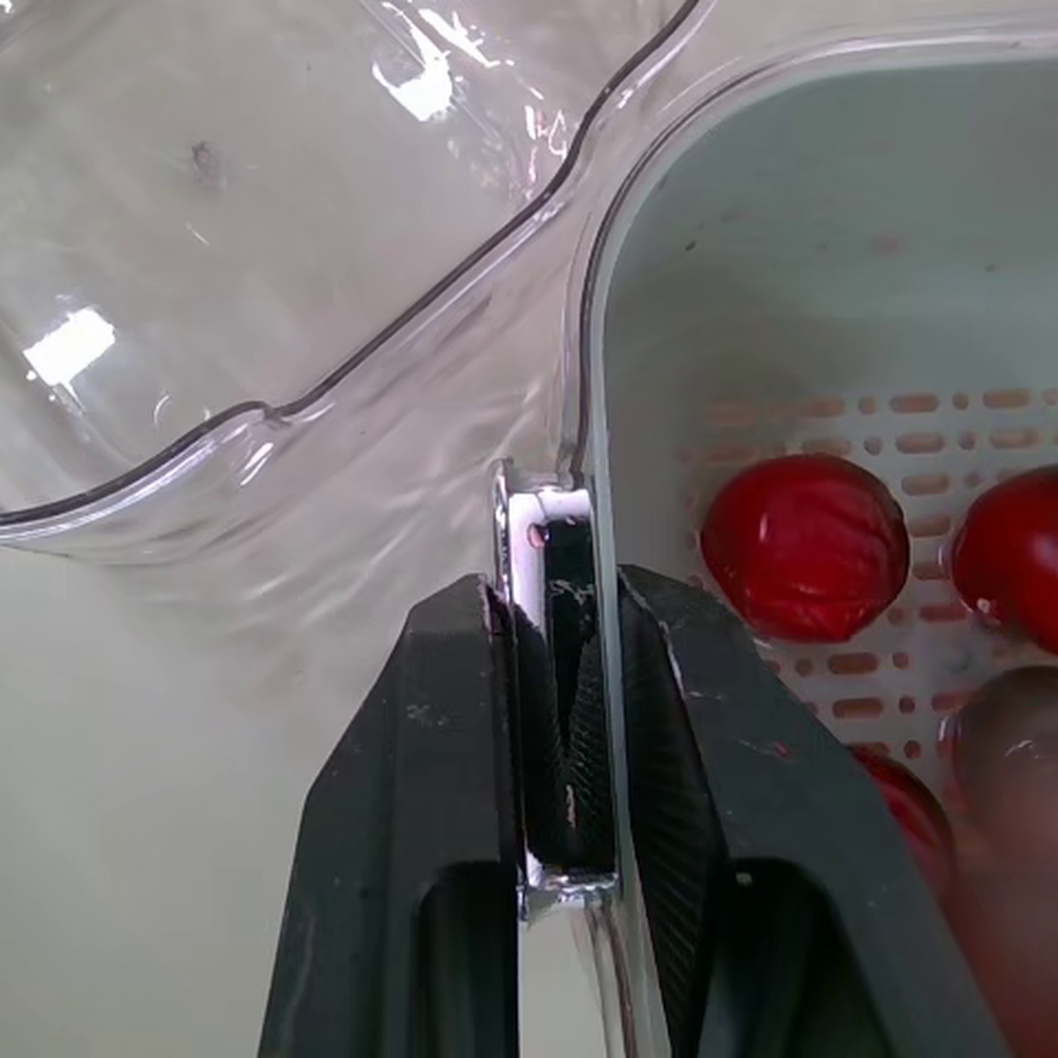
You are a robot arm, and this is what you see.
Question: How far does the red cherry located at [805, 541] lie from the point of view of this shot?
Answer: 128 mm.

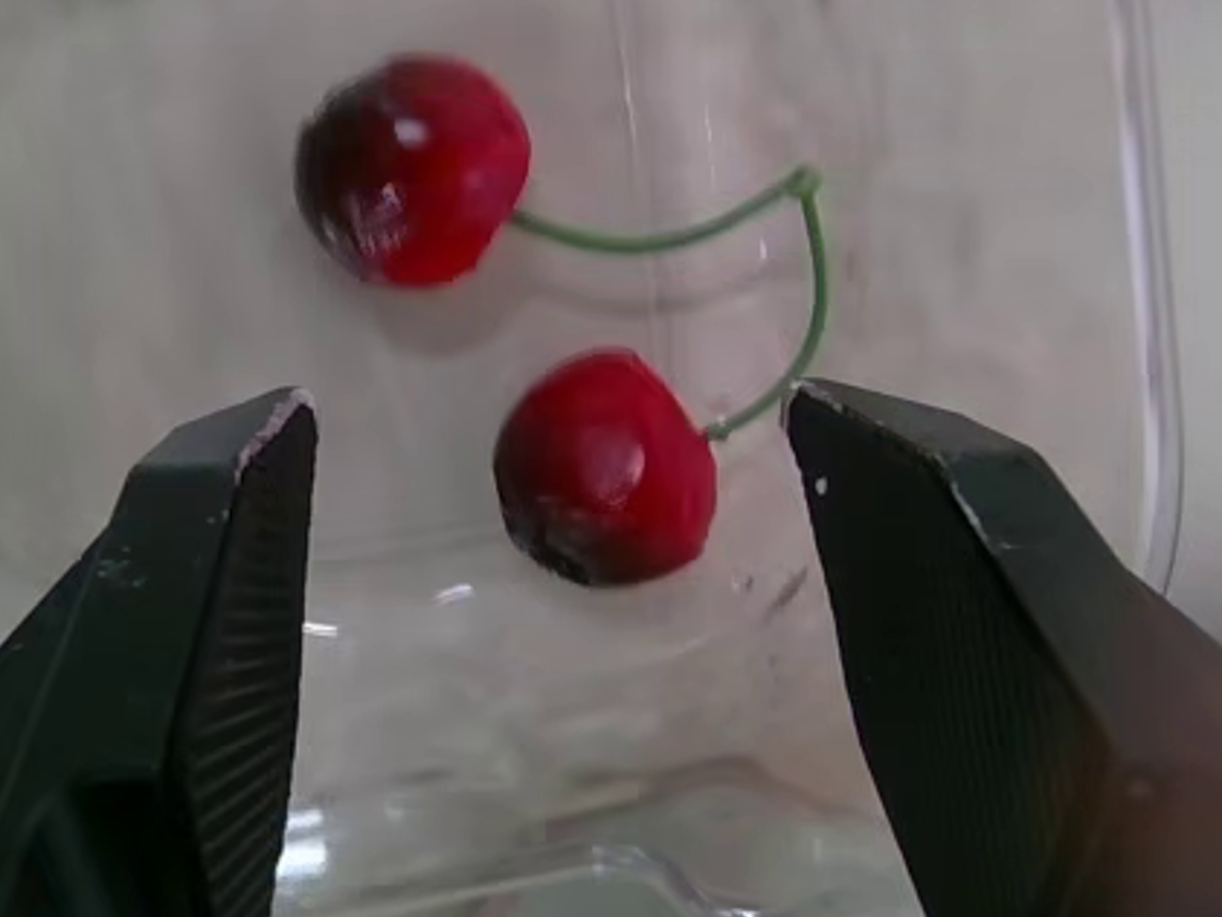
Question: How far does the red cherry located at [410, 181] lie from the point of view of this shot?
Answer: 149 mm.

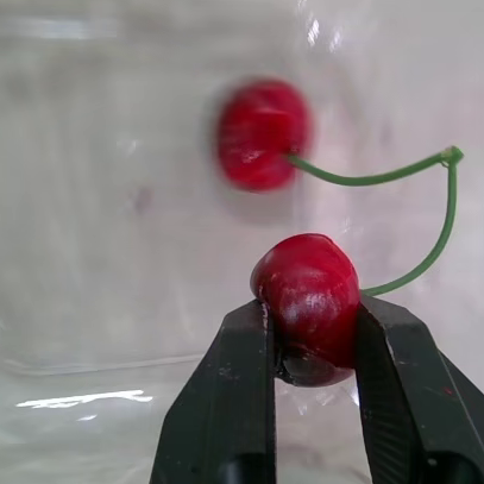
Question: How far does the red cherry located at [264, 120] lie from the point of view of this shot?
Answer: 139 mm.

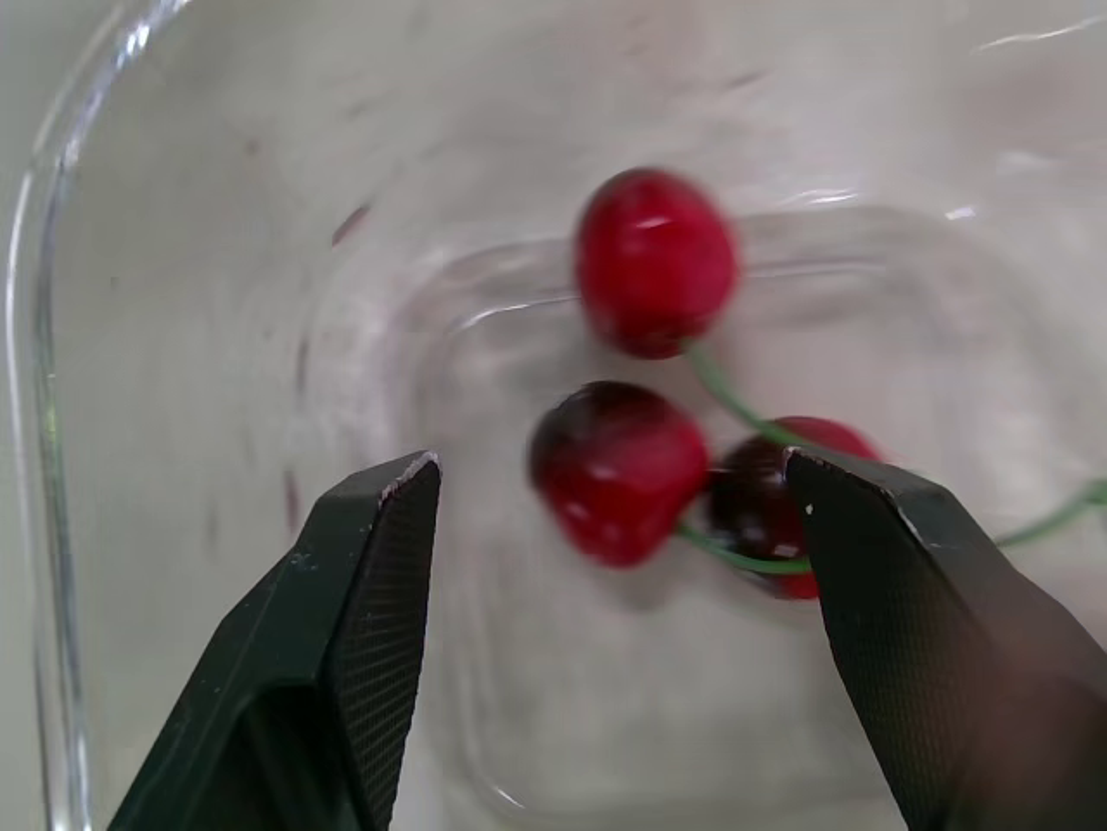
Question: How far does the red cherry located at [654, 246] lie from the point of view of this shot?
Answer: 112 mm.

